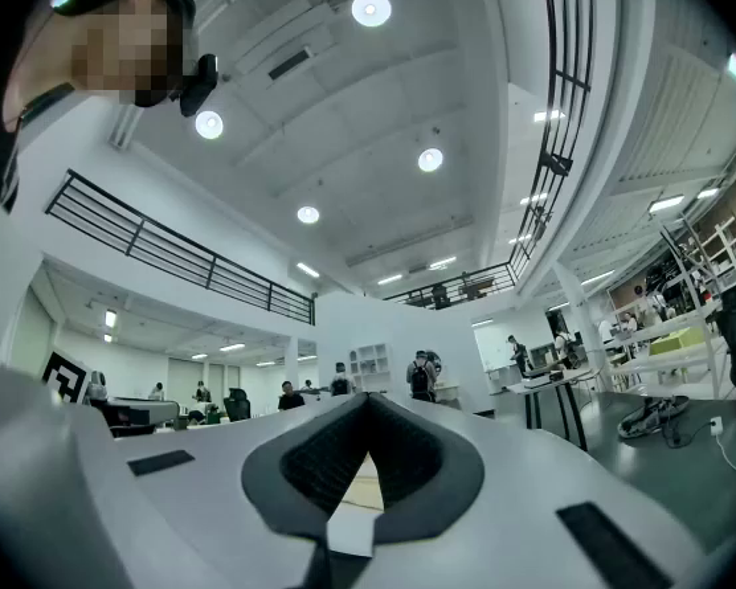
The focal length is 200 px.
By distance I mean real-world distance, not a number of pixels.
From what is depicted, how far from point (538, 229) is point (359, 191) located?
4854 millimetres

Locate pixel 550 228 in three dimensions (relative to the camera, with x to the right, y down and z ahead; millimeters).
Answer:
(2993, -1106, 2514)

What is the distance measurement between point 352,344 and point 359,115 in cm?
543.9

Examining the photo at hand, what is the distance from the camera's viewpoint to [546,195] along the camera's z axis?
2911mm

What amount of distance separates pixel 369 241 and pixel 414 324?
14.442 feet

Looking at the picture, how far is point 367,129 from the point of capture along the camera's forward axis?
394.4 cm

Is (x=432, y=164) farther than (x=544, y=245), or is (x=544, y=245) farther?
(x=432, y=164)

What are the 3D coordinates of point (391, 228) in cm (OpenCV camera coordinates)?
(85.5, -246.2, 718.1)

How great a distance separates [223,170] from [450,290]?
7654 mm

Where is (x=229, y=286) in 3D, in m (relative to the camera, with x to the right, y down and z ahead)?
(-2.934, -0.175, 3.758)

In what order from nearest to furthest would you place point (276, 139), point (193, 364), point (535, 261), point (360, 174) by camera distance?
point (535, 261) → point (276, 139) → point (360, 174) → point (193, 364)

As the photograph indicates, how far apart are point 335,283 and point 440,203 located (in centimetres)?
493.8

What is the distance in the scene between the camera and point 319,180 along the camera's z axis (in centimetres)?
506.0

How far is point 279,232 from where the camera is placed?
5.40m

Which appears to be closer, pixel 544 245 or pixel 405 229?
pixel 544 245

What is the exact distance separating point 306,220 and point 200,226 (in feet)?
8.17

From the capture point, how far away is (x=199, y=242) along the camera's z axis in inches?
131.54

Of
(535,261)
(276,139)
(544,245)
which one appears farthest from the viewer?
(276,139)

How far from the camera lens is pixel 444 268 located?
30.038 ft

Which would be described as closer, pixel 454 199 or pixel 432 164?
pixel 432 164

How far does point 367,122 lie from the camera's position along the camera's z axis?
12.448ft

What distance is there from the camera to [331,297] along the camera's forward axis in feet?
18.90

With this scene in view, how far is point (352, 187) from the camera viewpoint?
5.46 metres
